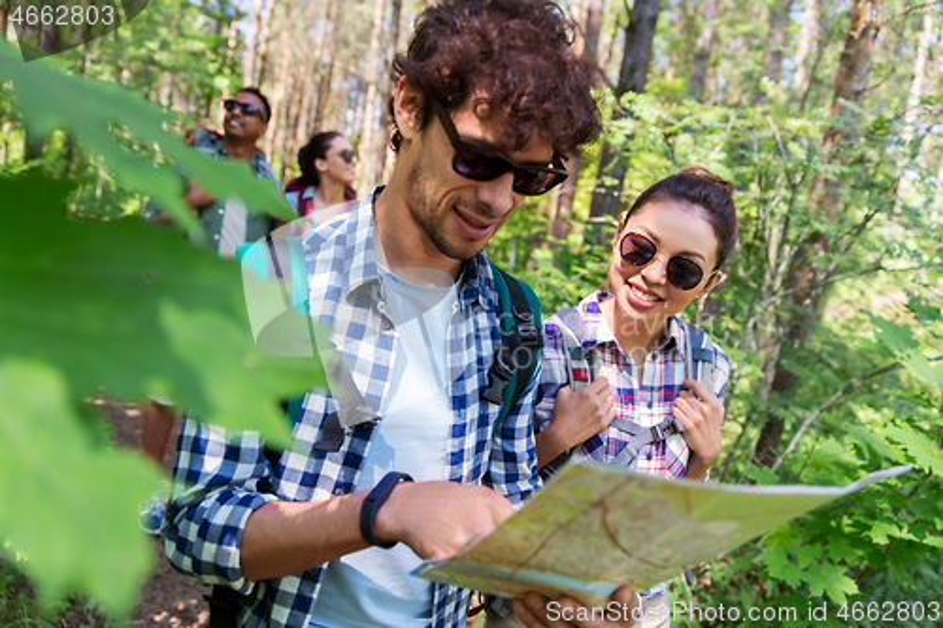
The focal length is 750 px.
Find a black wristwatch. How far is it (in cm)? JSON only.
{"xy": [378, 502], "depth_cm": 62.9}
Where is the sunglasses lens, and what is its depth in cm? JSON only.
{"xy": [478, 165], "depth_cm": 81.9}
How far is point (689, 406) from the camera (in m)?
1.088
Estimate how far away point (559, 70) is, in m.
0.812
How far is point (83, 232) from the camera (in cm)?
32.1
